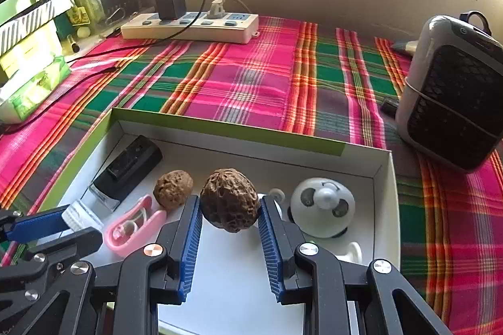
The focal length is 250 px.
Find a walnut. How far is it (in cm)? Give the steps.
Position in the image: (230, 204)
Opposite edges: (217, 227), (243, 175)
Apparent size = sqrt((243 - 217)^2 + (227 - 175)^2) = 58 px
True size: about 2.7 cm
Depth = focal length * true size / apparent size = 250 * 2.7 / 58 = 11.6 cm
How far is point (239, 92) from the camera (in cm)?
26.9
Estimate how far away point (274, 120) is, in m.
0.23
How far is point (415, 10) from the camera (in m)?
0.34
